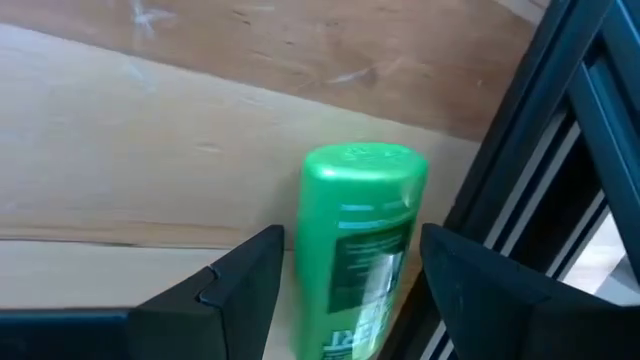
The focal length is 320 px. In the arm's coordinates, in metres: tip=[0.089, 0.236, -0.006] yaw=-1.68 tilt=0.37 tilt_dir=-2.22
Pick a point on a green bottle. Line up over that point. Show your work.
Green bottle: pixel (363, 180)
Going straight down, the gripper lands at: (357, 235)
Error right in the picture ~ -0.003 m
Error up in the picture ~ 0.027 m
Picture right, in the arm's axes = (cos(yaw), sin(yaw)) = (cos(-1.68), sin(-1.68)) = (-0.109, -0.994)
Picture up, in the arm's axes = (-sin(yaw), cos(yaw)) = (0.994, -0.109)
Move = error right * picture right + error up * picture up = -0.003 * (-0.109, -0.994) + 0.027 * (0.994, -0.109) = (0.027, 0.000) m
Goal = tip + move = (0.089, 0.236) + (0.027, 0.000) = (0.116, 0.236) m
Distance to move = sqrt(0.027**2 + 0.000**2) = 0.027 m
Lined up before moving (within 0.02 m)? 0.027 >= 0.02, so no
